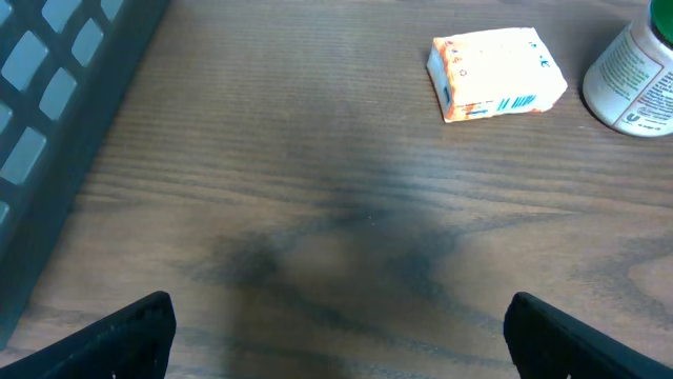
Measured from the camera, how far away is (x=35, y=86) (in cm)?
16.3

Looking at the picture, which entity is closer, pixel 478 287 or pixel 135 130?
pixel 478 287

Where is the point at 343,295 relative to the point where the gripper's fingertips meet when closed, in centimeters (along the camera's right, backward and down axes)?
(0.3, -8.8, 2.3)

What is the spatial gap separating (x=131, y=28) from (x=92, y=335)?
23.4 cm

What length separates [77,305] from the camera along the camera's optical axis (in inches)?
7.13

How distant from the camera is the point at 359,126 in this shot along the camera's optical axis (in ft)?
0.739

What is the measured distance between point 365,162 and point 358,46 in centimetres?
9.7

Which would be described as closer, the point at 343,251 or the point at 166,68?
the point at 343,251

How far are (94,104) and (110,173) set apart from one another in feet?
0.141

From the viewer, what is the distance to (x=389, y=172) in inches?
8.35

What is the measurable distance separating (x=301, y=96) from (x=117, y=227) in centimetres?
14.0

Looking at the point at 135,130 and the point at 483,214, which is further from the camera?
the point at 135,130

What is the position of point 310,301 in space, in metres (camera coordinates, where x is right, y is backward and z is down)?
(-0.015, -0.182, 0.059)

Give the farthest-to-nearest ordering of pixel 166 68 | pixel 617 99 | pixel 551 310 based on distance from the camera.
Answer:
pixel 166 68 → pixel 617 99 → pixel 551 310

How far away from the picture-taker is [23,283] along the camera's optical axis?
0.178 metres

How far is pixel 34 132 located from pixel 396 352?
21.4 centimetres

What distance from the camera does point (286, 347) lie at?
17.3 centimetres

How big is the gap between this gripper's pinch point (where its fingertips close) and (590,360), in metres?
0.058

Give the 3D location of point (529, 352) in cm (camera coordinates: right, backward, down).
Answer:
(4.7, -8.3, 4.0)

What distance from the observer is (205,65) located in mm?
247

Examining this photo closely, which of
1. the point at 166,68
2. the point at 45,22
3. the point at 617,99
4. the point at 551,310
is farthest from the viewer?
the point at 166,68

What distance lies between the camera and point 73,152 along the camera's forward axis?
198mm

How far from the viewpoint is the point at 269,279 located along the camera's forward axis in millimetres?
186

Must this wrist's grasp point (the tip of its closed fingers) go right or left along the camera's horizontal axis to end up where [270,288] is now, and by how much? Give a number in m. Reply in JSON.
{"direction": "left", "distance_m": 0.036}

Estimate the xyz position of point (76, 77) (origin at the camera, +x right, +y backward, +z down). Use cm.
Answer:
(-14.7, -18.8, -6.3)

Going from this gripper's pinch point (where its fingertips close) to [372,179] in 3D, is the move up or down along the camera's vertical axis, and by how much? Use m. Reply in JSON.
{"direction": "up", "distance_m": 0.040}

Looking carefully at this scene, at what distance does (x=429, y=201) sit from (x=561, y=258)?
79mm
